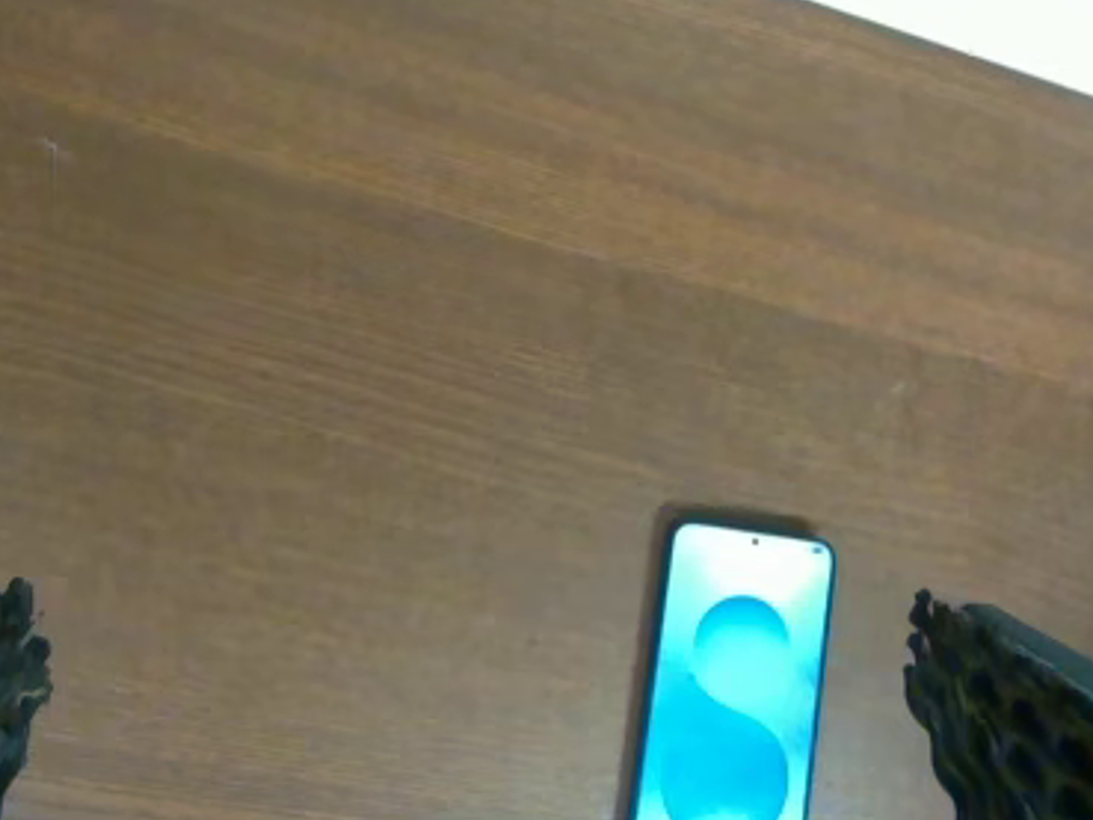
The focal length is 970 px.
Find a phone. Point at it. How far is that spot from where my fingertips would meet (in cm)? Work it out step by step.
Where the fingertips would meet: at (487, 647), depth ≈ 9.5 cm
Phone: at (747, 575), depth ≈ 41.1 cm
Ahead = object depth − fingertip depth = 41.1 − 9.5 = 31.6 cm
Right of the fingertips ≈ 10.8 cm
Down from the fingertips ≈ 8.1 cm
Straight-line distance = √(ahead² + right² + down²) = √(31.6² + 10.8² + 8.1²) = 34.4 cm
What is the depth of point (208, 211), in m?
0.396
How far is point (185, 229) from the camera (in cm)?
39.3
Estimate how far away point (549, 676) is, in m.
0.398
